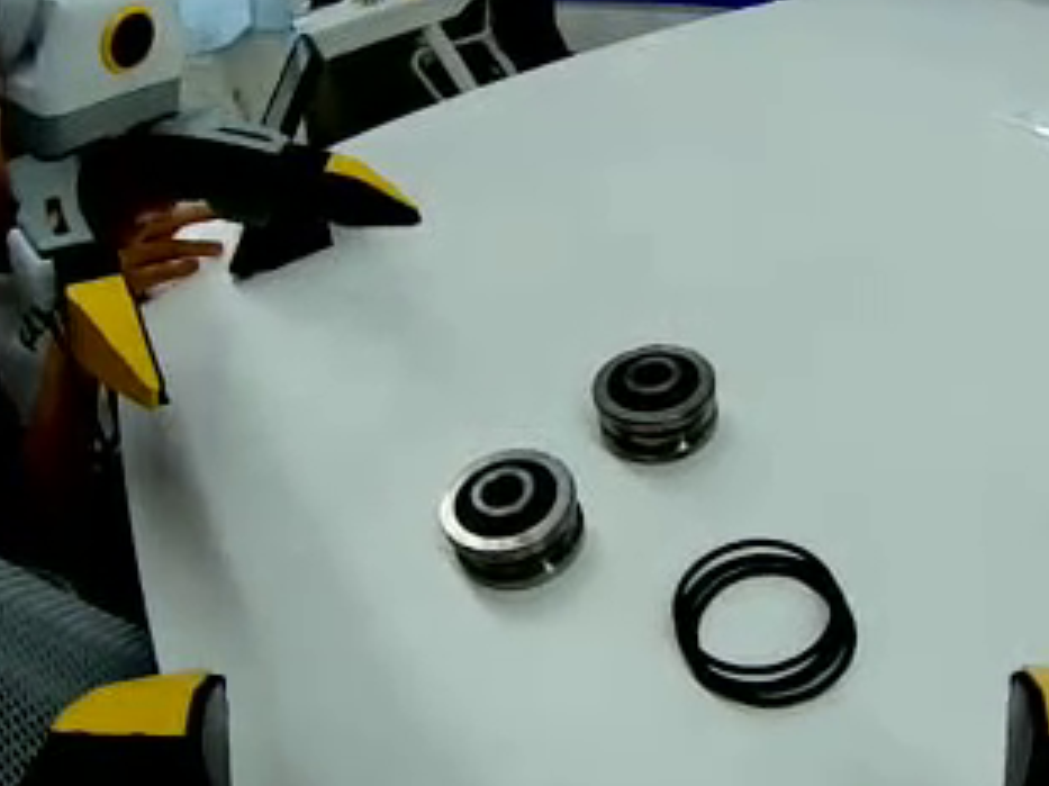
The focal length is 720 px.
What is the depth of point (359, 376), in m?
0.300
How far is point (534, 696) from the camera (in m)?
0.170
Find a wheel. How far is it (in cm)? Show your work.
Position in the image: (511, 514)
Edge pixels: (452, 549), (576, 487)
Apparent size = sqrt((576 - 452)^2 + (549 - 487)^2) = 139 px
True size: about 4.0 cm
Distance = focal length * true size / apparent size = 720 * 4.0 / 139 = 20.7 cm
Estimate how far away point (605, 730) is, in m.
0.159
